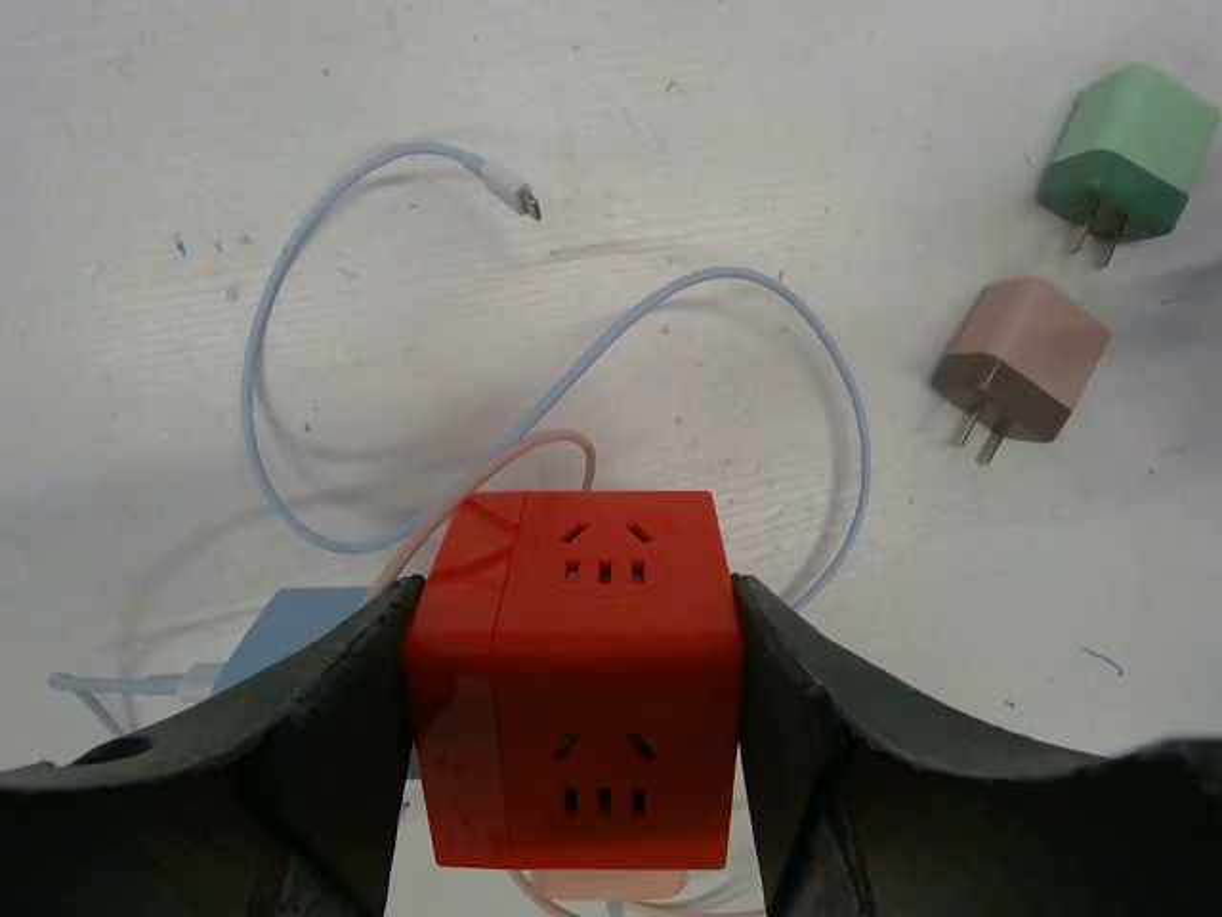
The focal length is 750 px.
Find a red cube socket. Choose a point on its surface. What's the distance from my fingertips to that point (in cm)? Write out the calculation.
Where the fingertips would meet: pixel (582, 588), depth ≈ 14.8 cm
Red cube socket: pixel (575, 644), depth ≈ 12.4 cm
Forward = object depth - fingertip depth = 12.4 - 14.8 = -2.4 cm
Right of the fingertips ≈ 0.0 cm
Down from the fingertips ≈ 0.5 cm
Total distance = √(forward² + right² + down²) = √((-2.4)² + 0.0² + 0.5²) = 2.5 cm
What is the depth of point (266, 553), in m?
0.235
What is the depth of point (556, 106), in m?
0.232
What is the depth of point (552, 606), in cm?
13.1
